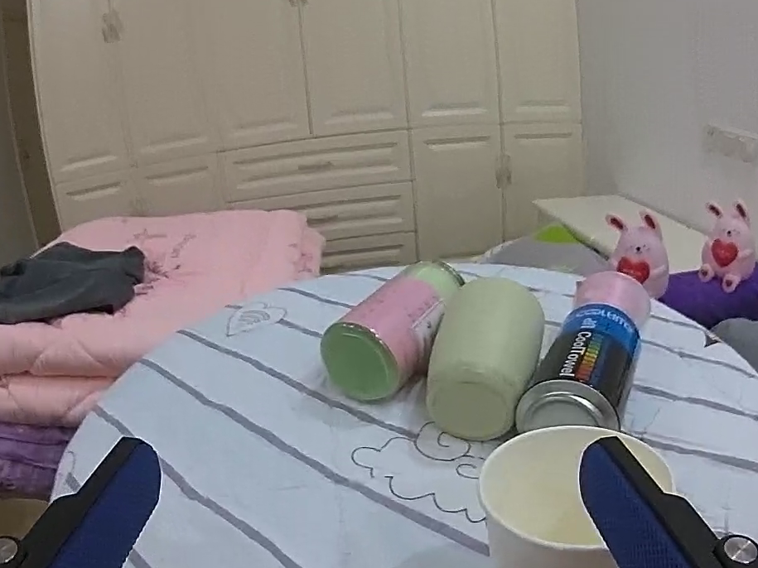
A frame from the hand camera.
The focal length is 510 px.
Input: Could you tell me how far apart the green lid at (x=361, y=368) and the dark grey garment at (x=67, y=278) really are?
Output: approx. 90.8cm
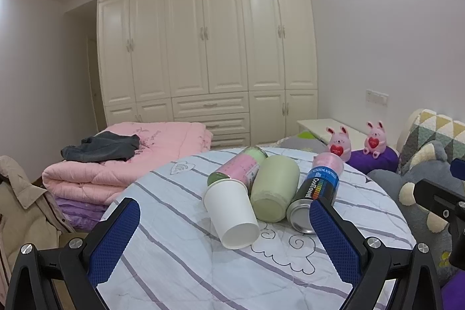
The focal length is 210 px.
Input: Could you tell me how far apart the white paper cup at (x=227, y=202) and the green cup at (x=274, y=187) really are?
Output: approx. 7.5cm
